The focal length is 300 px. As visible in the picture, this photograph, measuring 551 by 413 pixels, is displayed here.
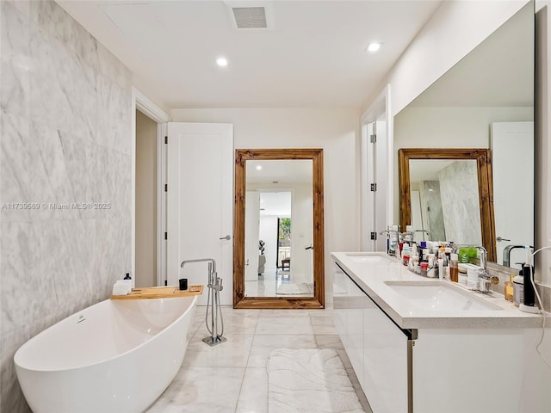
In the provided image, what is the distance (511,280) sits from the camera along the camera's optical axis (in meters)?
1.24

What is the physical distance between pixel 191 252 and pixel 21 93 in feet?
7.62

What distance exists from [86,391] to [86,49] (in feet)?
7.19

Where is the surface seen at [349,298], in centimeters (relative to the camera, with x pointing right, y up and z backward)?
(50, -63, -203)

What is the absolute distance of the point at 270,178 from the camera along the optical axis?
148 inches

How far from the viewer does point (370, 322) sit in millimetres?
1529

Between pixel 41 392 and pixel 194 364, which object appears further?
pixel 194 364

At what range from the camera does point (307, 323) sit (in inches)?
124

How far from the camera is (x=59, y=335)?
1.74 meters

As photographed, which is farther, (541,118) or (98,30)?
(98,30)

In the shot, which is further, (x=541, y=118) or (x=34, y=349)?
(x=34, y=349)

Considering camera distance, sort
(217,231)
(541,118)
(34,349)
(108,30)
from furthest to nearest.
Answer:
(217,231) → (108,30) → (34,349) → (541,118)

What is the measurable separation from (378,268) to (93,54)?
103 inches

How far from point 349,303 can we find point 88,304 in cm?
187

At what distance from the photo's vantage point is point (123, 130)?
8.64 ft

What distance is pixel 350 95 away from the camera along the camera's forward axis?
3.36m

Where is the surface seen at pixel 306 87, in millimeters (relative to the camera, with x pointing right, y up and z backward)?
(330, 1252, -3125)

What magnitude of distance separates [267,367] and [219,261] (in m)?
1.59

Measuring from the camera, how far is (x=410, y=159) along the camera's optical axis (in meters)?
2.25

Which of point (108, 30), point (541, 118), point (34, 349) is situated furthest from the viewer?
point (108, 30)

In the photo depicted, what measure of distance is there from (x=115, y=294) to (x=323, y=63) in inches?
102

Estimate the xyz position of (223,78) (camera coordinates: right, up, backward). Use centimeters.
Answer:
(-51, 126, -293)

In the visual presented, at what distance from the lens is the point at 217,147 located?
144 inches
